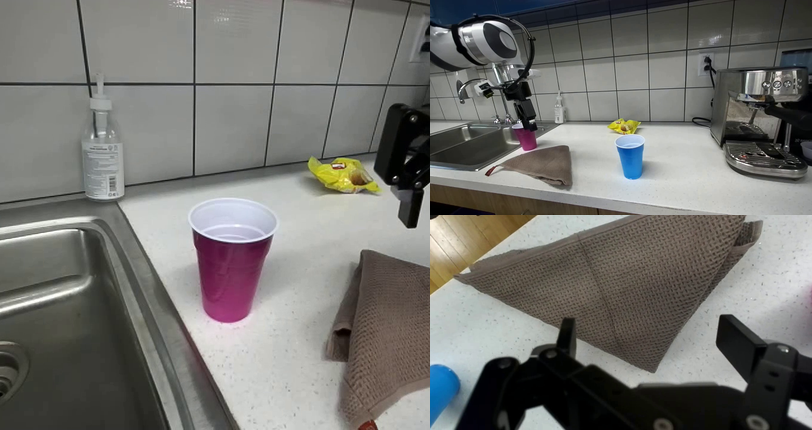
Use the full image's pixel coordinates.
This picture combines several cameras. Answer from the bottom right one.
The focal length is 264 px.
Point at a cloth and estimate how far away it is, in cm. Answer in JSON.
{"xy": [616, 277], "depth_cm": 28.0}
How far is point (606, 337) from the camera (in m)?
0.294
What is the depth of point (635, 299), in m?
0.280
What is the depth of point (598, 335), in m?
0.295
